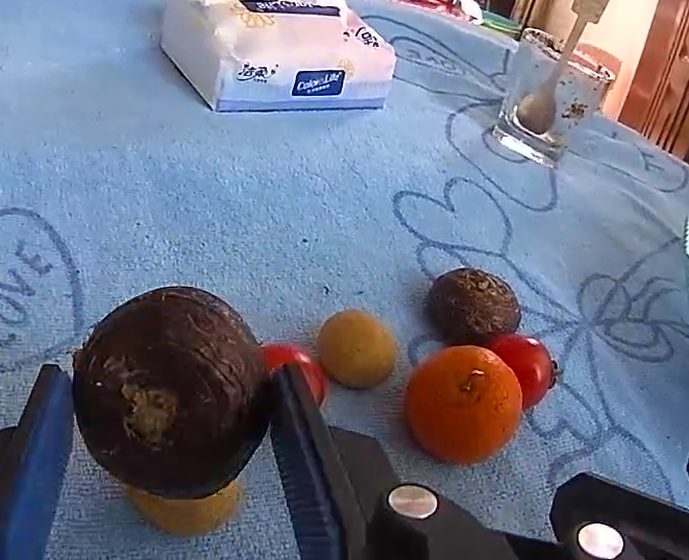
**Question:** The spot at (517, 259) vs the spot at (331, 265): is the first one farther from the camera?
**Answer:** Yes.

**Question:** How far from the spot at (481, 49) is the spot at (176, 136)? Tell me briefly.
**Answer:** That's roughly 34.3 centimetres.

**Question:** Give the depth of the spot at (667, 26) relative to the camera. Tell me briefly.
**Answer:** Maybe 136.9 centimetres.

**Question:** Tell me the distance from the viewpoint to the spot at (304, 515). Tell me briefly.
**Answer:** 9.0 centimetres, roughly.

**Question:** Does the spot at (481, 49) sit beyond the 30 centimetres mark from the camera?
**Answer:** Yes.

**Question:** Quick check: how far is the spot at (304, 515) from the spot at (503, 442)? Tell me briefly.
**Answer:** About 12.6 centimetres, straight-line.

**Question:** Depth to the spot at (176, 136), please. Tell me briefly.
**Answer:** Depth: 30.6 centimetres.

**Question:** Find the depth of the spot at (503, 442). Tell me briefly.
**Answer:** Around 20.1 centimetres.

